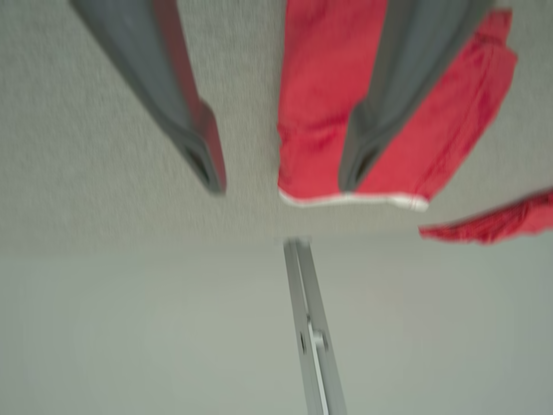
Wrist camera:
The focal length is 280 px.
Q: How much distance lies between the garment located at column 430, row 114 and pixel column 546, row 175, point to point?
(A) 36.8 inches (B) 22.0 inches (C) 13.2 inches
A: (C) 13.2 inches
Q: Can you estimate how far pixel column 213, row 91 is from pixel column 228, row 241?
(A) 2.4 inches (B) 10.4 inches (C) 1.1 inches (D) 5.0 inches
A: (B) 10.4 inches
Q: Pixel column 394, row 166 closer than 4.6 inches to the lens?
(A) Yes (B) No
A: (B) No
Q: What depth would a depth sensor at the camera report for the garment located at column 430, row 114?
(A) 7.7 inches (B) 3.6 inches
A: (A) 7.7 inches
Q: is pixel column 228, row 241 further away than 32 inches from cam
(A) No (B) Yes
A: (A) No
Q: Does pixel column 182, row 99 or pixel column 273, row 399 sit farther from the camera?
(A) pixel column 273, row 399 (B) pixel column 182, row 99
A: (A) pixel column 273, row 399
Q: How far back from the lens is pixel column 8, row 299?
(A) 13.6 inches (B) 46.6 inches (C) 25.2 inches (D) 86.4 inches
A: (C) 25.2 inches
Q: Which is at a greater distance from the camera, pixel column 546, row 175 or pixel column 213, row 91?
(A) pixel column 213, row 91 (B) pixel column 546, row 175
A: (B) pixel column 546, row 175
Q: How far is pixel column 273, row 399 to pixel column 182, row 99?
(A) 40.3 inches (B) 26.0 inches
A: (B) 26.0 inches
